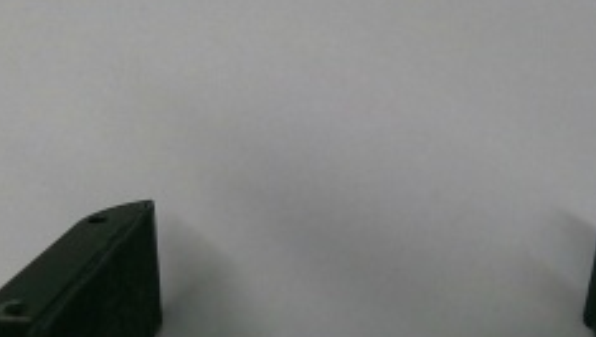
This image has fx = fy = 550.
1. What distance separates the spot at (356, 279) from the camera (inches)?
about 4.0 in
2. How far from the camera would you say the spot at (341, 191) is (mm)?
about 113 mm
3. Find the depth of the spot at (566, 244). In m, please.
about 0.104 m
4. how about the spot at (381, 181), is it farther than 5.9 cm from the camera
yes
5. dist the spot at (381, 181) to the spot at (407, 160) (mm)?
about 7 mm
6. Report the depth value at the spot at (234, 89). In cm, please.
about 12.8 cm
